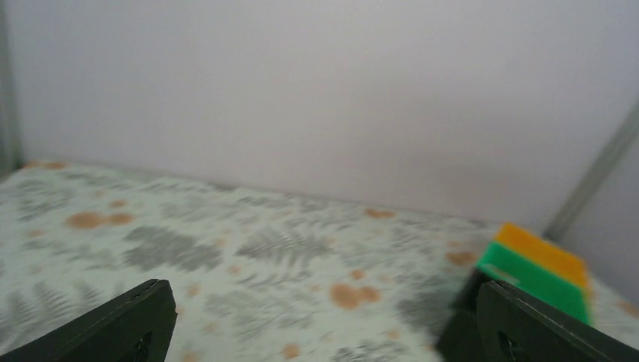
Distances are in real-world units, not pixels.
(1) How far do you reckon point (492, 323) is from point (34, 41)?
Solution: 627mm
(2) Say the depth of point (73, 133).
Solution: 525mm
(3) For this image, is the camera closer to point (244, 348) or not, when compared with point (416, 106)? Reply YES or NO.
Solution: YES
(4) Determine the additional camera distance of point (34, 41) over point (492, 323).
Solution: 369mm
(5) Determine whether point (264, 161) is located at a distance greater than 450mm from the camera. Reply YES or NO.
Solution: YES
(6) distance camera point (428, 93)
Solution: 617mm
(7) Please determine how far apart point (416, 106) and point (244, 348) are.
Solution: 501mm
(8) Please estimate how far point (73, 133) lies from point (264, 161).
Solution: 312mm
